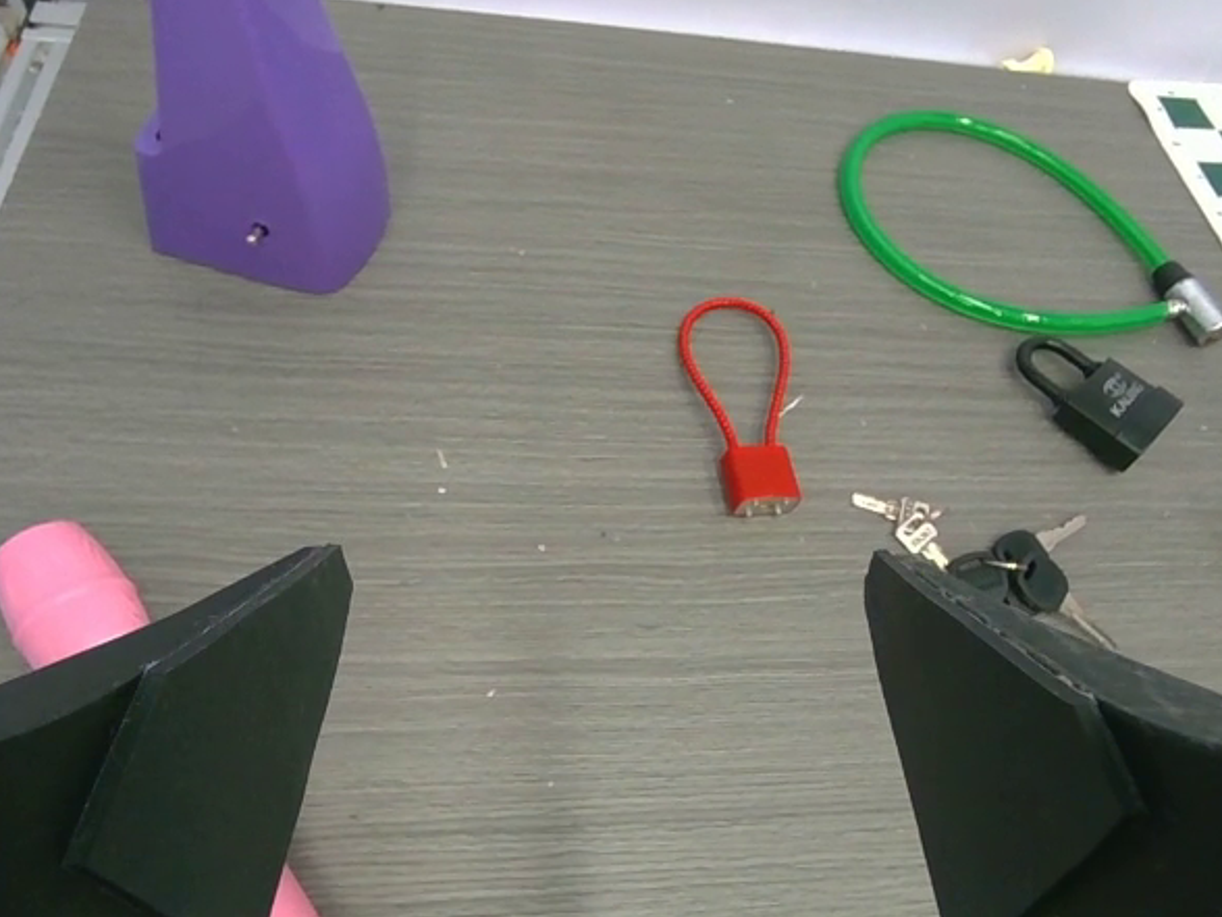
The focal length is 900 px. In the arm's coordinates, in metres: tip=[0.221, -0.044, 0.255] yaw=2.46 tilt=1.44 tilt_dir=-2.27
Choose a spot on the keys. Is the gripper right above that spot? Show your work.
Keys: pixel (1019, 568)
Going straight down, the gripper lands at: (524, 843)
Error right in the picture ≈ 0.234 m
Error up in the picture ≈ 0.126 m
Picture right, in the arm's axes = (cos(yaw), sin(yaw)) = (cos(2.46), sin(2.46)) = (-0.777, 0.630)
Picture up, in the arm's axes = (-sin(yaw), cos(yaw)) = (-0.630, -0.777)
Move = error right · picture right + error up · picture up = 0.234 · (-0.777, 0.630) + 0.126 · (-0.630, -0.777) = (-0.261, 0.050) m
New position = tip + move = (0.221, -0.044) + (-0.261, 0.050) = (-0.040, 0.006) m
Distance to move = √((-0.261)² + 0.050²) = 0.266 m
Lined up (within 0.02 m)? 0.266 ≥ 0.02, so no
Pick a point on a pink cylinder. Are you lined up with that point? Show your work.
Pink cylinder: pixel (73, 595)
Going straight down, the gripper lands at: (524, 843)
Error right in the picture ≈ -0.180 m
Error up in the picture ≈ 0.078 m
Picture right, in the arm's axes = (cos(yaw), sin(yaw)) = (cos(2.46), sin(2.46)) = (-0.777, 0.630)
Picture up, in the arm's axes = (-sin(yaw), cos(yaw)) = (-0.630, -0.777)
Move = error right · picture right + error up · picture up = -0.180 · (-0.777, 0.630) + 0.078 · (-0.630, -0.777) = (0.091, -0.174) m
New position = tip + move = (0.221, -0.044) + (0.091, -0.174) = (0.312, -0.218) m
Distance to move = √(0.091² + (-0.174)²) = 0.196 m
Lined up (within 0.02 m)? 0.196 ≥ 0.02, so no
